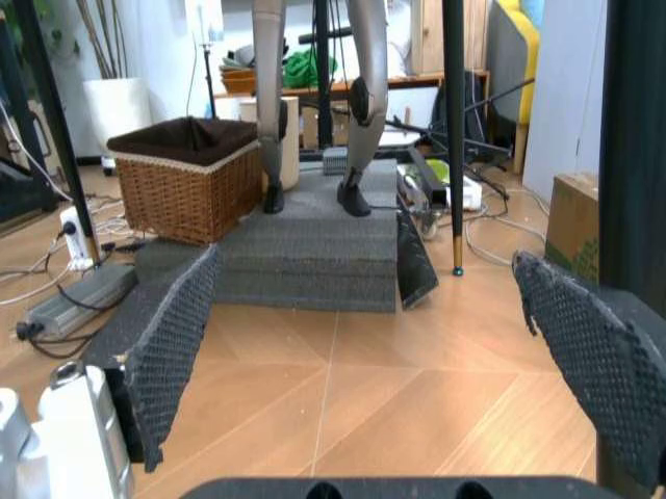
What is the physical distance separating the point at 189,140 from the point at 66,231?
469mm

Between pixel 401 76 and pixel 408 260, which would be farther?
pixel 401 76

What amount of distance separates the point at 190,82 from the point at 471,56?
195.5 cm

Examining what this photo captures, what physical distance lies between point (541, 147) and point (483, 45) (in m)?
0.746

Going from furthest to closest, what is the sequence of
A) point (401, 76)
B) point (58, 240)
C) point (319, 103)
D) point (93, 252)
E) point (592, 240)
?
point (401, 76)
point (319, 103)
point (58, 240)
point (93, 252)
point (592, 240)

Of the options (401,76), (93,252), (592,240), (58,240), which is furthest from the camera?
(401,76)

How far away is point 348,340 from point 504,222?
0.804m

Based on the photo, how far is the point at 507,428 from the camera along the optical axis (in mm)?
560

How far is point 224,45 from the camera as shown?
2.360 m

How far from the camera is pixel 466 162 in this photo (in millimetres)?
1856

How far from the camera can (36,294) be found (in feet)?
3.397

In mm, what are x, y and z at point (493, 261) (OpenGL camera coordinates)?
(493, -26, -1015)

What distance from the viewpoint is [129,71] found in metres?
2.528

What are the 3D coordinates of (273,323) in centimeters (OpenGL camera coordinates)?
(-14.7, -13.9, -84.0)

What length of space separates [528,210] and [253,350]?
116.3cm

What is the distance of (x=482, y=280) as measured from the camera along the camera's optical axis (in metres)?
0.940

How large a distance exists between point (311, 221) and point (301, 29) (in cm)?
161.3

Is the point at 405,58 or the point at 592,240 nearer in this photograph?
the point at 592,240

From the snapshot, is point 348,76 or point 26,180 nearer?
point 26,180

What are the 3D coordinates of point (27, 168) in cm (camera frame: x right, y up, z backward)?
(-169.8, 33.8, -184.1)

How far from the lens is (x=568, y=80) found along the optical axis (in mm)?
1244

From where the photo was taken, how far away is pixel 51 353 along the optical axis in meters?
0.791

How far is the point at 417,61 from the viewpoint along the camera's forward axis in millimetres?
2061
